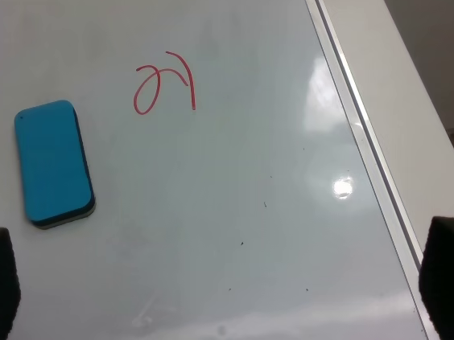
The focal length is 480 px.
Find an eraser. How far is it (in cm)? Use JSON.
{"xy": [53, 162], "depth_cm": 39.8}
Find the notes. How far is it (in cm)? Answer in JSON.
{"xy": [163, 83], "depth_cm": 45.8}
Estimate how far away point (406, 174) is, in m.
0.390
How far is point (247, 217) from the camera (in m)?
0.375
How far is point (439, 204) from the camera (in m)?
0.373
